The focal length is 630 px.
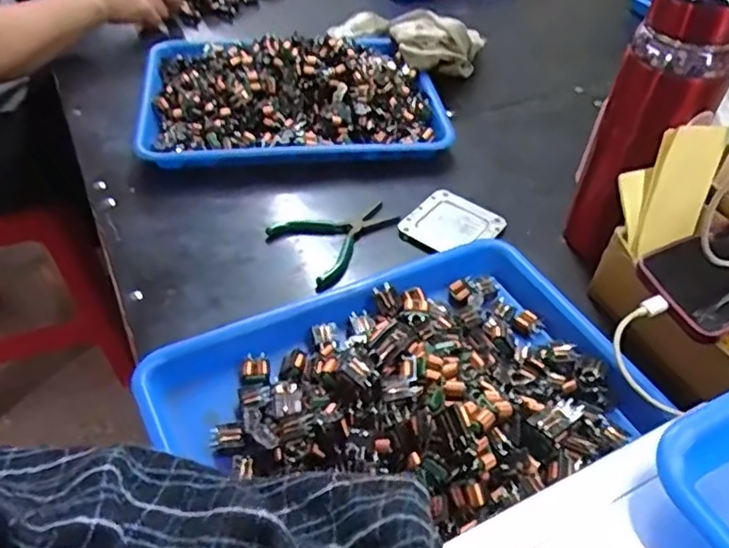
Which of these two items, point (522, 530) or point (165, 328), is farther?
point (165, 328)

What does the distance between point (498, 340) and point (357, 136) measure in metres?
0.300

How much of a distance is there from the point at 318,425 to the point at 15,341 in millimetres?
976

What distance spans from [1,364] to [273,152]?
851mm

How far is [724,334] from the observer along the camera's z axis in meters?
0.424

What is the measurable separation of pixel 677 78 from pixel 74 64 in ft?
2.295

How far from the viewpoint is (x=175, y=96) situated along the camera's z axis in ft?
2.306

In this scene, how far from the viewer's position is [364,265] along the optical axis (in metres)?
0.582

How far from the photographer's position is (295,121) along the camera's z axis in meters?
0.674

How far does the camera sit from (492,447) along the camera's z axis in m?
0.361

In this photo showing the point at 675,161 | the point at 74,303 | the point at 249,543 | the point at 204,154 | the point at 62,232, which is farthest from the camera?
the point at 74,303

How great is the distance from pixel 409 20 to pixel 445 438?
2.036 feet

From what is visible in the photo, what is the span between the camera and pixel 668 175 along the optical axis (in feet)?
1.628

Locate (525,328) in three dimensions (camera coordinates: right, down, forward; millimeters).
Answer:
(131, 44, 514)

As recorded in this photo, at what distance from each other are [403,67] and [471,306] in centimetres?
38.5

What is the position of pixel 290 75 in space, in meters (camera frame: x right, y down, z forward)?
(-0.080, -0.215, 0.694)

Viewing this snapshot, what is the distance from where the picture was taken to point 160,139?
2.146 feet

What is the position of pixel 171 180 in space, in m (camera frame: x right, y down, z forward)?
(-0.194, -0.094, 0.636)

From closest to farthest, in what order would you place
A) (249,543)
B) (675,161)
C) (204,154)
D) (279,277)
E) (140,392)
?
(249,543), (140,392), (675,161), (279,277), (204,154)

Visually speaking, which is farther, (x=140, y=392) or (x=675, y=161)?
(x=675, y=161)

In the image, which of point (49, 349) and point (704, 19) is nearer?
point (704, 19)

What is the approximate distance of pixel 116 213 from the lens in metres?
0.606

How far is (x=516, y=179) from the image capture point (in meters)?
0.690
